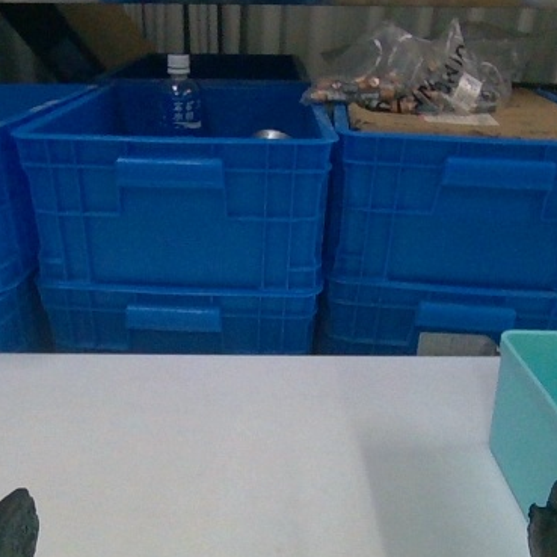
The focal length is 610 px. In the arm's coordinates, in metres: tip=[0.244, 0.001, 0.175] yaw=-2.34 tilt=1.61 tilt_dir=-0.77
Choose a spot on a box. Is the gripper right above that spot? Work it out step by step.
Box: at (542, 403)
Where the gripper would land: below the image
Gap right in the image ≈ 0.188 m
Gap up in the image ≈ 0.256 m
Image right, in the arm's axes = (cos(yaw), sin(yaw)) = (cos(-2.34), sin(-2.34)) = (-0.696, -0.718)
Image up, in the arm's axes = (-sin(yaw), cos(yaw)) = (0.718, -0.696)
Move = gap right · image right + gap up · image up = 0.188 · (-0.696, -0.718) + 0.256 · (0.718, -0.696) = (0.053, -0.313) m
New position = tip + move = (0.244, 0.001) + (0.053, -0.313) = (0.297, -0.312) m
Length of the move = √(0.053² + (-0.313)²) = 0.317 m
Lined up (within 0.02 m)? 0.317 ≥ 0.02, so no
